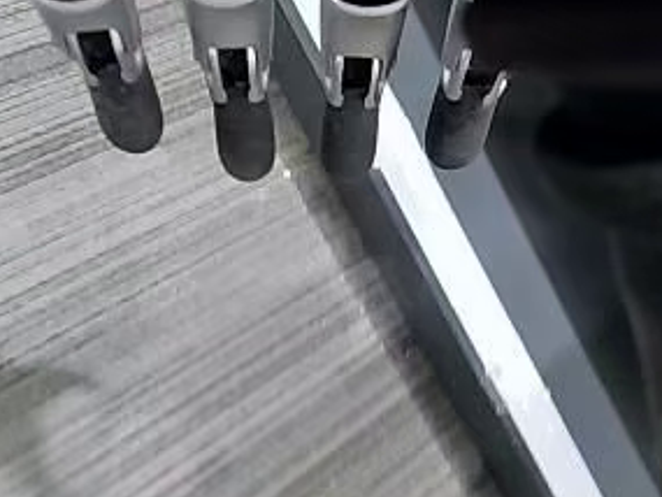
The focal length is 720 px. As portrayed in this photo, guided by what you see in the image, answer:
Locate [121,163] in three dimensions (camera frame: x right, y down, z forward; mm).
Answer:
(-161, -64, 563)

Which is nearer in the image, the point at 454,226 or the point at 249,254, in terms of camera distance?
the point at 454,226

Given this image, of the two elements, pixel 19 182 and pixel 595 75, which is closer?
pixel 595 75

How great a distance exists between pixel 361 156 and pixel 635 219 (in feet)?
0.424

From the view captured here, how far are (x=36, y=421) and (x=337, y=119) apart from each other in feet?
1.385

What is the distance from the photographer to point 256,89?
0.166 meters

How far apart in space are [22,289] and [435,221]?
0.978 ft

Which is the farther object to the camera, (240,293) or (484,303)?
(240,293)

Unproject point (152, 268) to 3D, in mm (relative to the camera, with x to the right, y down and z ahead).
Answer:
(-138, 16, 559)

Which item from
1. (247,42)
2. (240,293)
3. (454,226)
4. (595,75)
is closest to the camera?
(595,75)

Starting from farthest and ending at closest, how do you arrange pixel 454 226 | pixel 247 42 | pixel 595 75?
pixel 454 226 > pixel 247 42 > pixel 595 75

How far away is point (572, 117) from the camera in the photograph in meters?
0.066

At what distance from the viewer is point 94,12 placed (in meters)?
0.131

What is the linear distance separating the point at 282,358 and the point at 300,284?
6.4cm

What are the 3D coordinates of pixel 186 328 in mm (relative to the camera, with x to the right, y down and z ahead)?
(-113, 63, 562)

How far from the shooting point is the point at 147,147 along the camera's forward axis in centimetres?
17.7

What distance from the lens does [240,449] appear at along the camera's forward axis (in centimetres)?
56.1

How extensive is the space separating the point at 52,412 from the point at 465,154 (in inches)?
16.96

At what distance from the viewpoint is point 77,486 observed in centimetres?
51.1

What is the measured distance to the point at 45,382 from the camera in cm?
51.5

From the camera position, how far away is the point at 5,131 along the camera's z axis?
0.530 m

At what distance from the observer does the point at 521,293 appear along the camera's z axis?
0.528 metres

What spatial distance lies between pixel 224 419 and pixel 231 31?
17.90 inches
